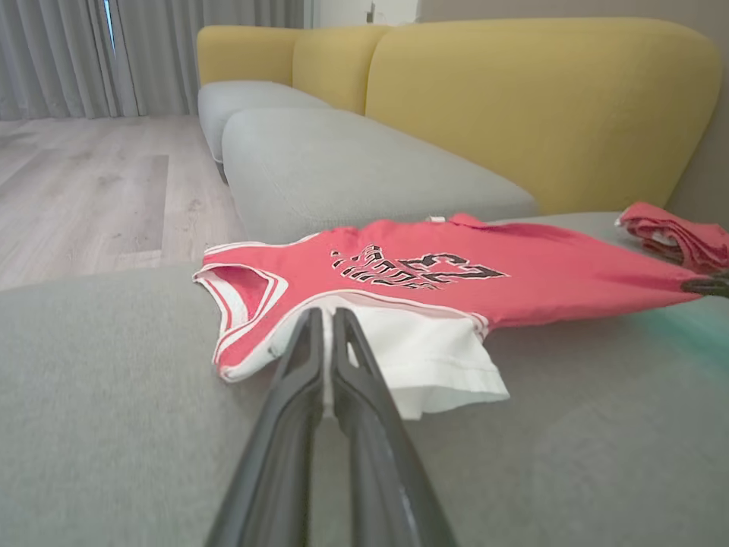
If I drew a straight line from point [691, 499] to point [107, 504], how long would it be in mm?
332
Range to point [365, 68] in mm?
1615
Relative to the camera, is point [275, 191] nearer than point [481, 514]? Answer yes or no.
No
Is point [271, 103] out past 900 mm from the camera? Answer yes or no.
Yes
What depth does the camera see point [691, 499] at in mm?
222
What's the range from the camera to point [626, 38] in mm?
723
What is the direct line distance between point [481, 514] and point [271, 103] in mm?
1728
